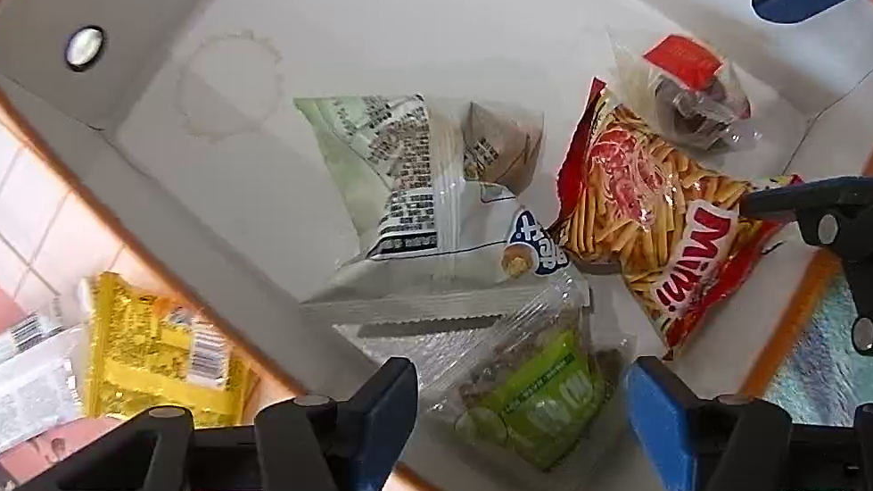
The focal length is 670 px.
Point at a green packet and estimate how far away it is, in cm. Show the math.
Position in the image: (537, 413)
Edges: (496, 444), (592, 365)
Apparent size = √((592 − 496)² + (444 − 365)²) = 124 px
Real size ≈ 4.5 cm
Distance from the camera = focal length × real size ÷ apparent size = 670 × 4.5 ÷ 124 = 24.3 cm
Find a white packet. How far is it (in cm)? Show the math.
Position in the image: (428, 176)
Edges: (427, 97), (439, 317)
Apparent size = √((439 − 427)² + (317 − 97)²) = 220 px
Real size ≈ 8.1 cm
Distance from the camera = focal length × real size ÷ apparent size = 670 × 8.1 ÷ 220 = 24.7 cm
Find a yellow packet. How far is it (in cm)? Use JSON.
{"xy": [155, 353], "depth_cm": 26.5}
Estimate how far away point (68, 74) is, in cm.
25.7
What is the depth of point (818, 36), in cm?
25.2
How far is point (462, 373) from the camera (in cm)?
24.0
